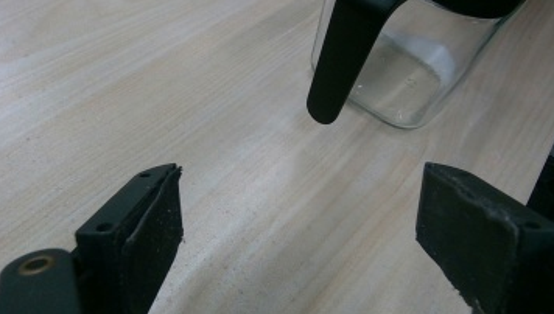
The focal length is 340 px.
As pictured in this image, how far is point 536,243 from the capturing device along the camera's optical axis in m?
0.062

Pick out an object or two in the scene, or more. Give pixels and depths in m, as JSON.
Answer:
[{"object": "jar", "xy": [402, 66], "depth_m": 0.145}]

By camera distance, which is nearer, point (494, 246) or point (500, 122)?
point (494, 246)

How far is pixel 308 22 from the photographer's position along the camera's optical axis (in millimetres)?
218

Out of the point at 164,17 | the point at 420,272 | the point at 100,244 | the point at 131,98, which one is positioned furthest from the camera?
the point at 164,17

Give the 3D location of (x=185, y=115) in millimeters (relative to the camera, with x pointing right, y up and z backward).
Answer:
(-45, 20, -166)

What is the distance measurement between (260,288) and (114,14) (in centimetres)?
18.1

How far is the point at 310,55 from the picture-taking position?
0.200m

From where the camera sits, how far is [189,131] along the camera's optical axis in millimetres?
161

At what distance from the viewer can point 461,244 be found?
0.256 ft

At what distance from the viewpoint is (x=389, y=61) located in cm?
14.8

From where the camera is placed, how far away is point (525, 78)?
0.689 feet

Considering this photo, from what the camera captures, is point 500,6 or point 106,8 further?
point 106,8

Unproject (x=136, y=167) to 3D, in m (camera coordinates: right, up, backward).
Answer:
(-0.062, -0.004, -0.147)

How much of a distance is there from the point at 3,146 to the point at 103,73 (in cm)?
5.7

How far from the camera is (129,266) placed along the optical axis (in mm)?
65

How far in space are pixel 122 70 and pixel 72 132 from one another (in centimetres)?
4.4

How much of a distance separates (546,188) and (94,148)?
13.52 inches
